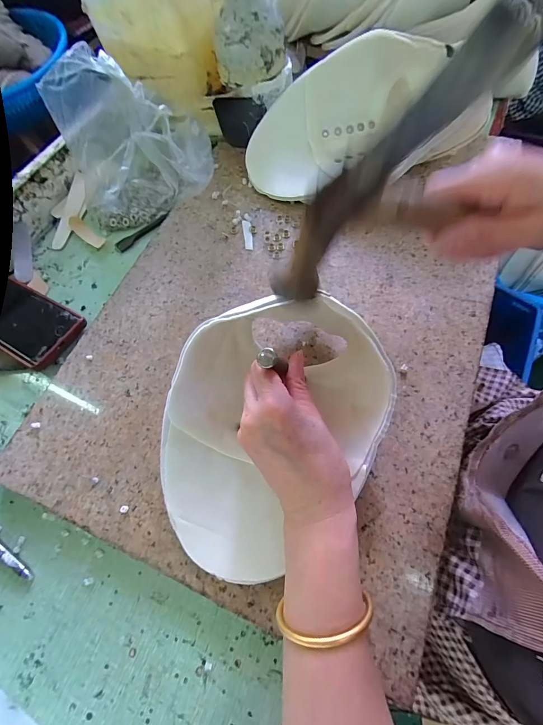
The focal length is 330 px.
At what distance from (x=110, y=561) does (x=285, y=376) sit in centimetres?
22.4

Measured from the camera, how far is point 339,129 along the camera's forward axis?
423 millimetres

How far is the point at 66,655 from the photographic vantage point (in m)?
0.265

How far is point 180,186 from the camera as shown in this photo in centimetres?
41.8

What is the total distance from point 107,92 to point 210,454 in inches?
17.89

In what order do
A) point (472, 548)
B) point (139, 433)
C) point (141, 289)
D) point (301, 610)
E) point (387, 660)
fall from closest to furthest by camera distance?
1. point (301, 610)
2. point (387, 660)
3. point (472, 548)
4. point (139, 433)
5. point (141, 289)

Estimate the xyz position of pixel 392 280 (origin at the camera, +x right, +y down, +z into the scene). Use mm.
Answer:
(129, -87, 353)

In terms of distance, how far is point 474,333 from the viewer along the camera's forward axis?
0.321m

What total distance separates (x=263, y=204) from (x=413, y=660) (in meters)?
0.458

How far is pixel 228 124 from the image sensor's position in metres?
0.448

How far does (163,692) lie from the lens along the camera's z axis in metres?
0.250

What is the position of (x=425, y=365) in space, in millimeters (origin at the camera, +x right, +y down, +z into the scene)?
(145, 3, 313)

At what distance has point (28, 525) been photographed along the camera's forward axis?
305 mm

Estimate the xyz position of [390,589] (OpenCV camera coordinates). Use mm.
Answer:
(88, 168, 246)

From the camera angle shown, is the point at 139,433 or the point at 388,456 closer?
the point at 388,456

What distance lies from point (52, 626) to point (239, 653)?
15.6 centimetres

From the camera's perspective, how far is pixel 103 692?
0.253m

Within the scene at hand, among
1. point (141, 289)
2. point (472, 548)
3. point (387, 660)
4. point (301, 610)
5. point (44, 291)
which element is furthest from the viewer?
point (44, 291)

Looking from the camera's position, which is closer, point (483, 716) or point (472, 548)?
point (472, 548)

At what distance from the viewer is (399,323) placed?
334 millimetres

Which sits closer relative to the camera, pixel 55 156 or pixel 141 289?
pixel 141 289

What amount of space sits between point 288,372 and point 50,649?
0.294 meters

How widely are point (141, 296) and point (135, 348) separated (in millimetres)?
65
